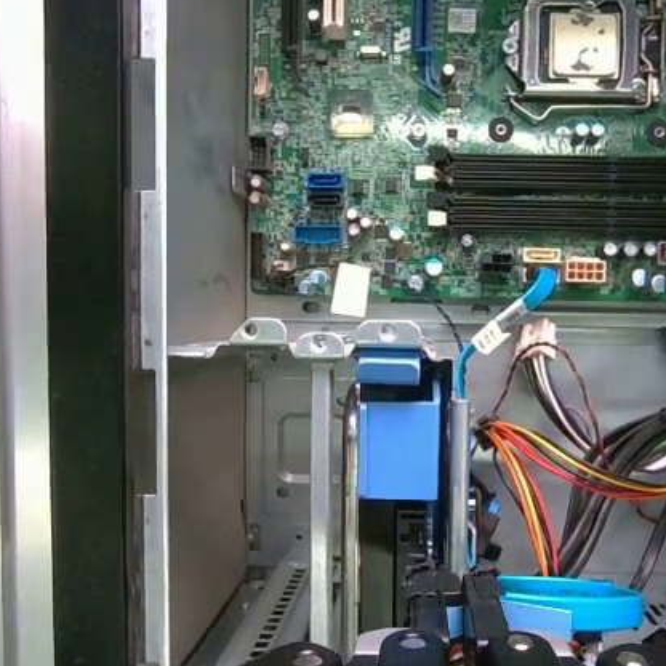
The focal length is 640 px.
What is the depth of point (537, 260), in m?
0.299
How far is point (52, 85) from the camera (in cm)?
15.1
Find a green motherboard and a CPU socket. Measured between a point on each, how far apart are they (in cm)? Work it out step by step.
Green motherboard: pixel (469, 125), depth: about 30.4 cm
CPU socket: pixel (577, 53), depth: about 29.4 cm
Difference in the image plane: about 5.8 cm
Depth difference = 30.4 - 29.4 = 1.0 cm
Total distance = sqrt(difference in the image plane^2 + depth difference^2) = sqrt(5.8^2 + 1.0^2) = 5.9 cm
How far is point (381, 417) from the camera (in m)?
0.170
